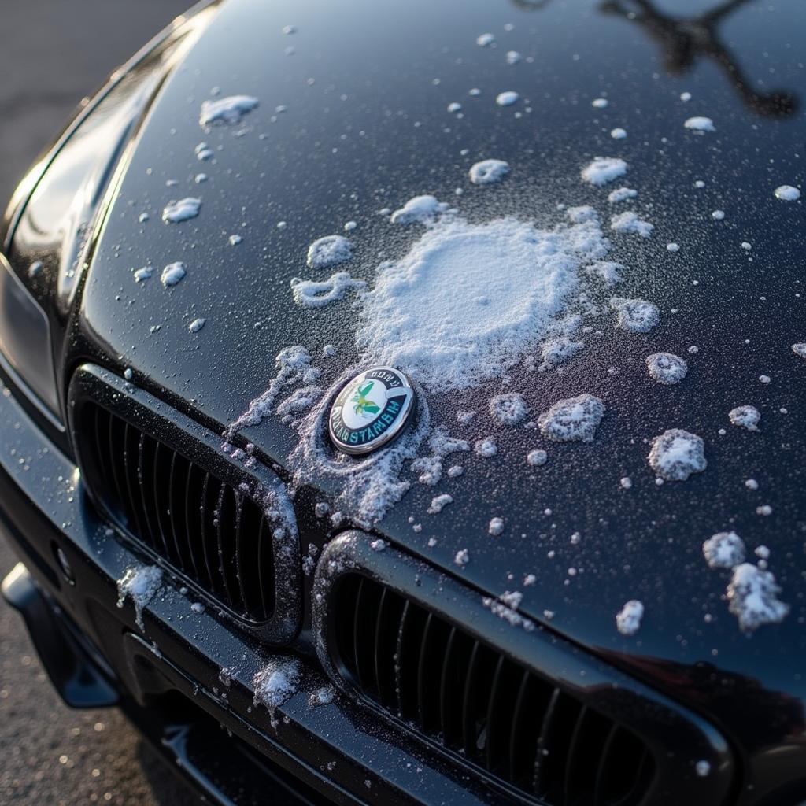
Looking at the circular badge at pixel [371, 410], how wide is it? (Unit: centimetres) I'd say 7.7 centimetres.
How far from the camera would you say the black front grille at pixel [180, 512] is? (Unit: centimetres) Roughly 123.6 centimetres from the viewpoint.
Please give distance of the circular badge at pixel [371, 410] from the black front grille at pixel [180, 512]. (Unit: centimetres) Around 21.8 centimetres.
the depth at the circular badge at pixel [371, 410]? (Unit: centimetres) It's 112.4 centimetres away.
